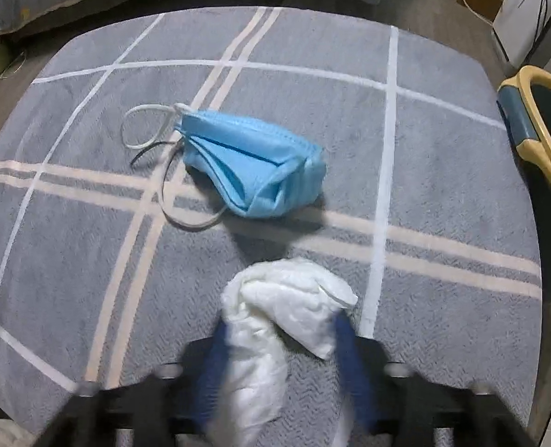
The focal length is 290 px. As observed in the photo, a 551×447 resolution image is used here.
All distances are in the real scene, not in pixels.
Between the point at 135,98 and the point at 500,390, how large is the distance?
315 millimetres

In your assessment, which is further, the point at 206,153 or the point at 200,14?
the point at 200,14

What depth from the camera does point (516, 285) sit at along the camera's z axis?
4.77 inches

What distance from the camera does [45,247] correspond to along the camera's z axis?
143 millimetres

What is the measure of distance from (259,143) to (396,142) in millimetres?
90

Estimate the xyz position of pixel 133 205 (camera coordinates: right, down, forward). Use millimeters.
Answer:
(-84, -12, 153)

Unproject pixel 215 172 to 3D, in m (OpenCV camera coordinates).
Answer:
(-0.028, -0.024, 0.128)

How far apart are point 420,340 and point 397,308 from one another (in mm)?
20

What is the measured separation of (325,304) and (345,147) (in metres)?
0.094

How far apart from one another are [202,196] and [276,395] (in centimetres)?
10.8

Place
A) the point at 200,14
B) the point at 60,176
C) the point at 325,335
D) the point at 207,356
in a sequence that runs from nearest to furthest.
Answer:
the point at 207,356
the point at 325,335
the point at 60,176
the point at 200,14

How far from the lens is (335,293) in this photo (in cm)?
11.9

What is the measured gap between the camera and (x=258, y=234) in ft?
0.466

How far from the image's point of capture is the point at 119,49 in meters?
0.224

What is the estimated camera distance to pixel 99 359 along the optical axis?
0.116 m

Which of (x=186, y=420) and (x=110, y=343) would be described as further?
(x=110, y=343)

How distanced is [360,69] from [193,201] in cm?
15.9

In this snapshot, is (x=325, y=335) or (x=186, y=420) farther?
(x=325, y=335)

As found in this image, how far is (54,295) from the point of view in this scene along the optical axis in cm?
13.0

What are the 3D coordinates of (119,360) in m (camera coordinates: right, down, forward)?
(-0.081, 0.067, 0.117)

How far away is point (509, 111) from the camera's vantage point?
0.157 meters

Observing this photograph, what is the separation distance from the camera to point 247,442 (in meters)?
0.101

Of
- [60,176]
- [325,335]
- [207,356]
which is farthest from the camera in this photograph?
[60,176]
